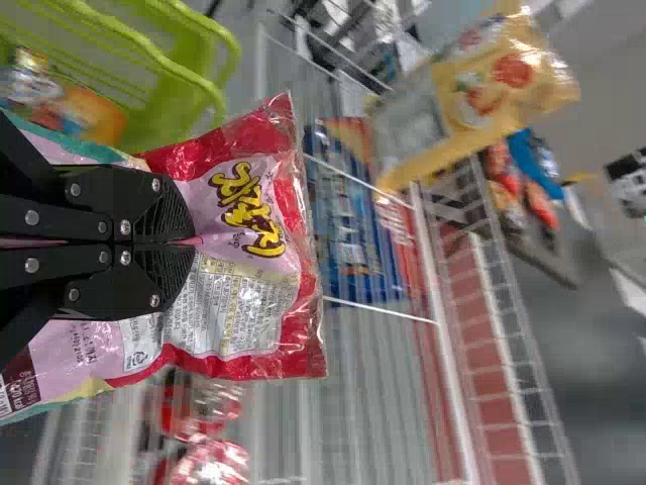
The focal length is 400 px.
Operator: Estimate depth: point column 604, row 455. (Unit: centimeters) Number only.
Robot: 260.6
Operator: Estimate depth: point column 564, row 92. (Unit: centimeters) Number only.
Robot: 37.7
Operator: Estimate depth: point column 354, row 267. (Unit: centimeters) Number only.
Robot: 49.6
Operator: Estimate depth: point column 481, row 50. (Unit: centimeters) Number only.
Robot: 42.7
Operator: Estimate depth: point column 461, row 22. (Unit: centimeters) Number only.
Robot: 224.6
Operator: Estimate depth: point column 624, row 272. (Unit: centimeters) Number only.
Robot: 499.9
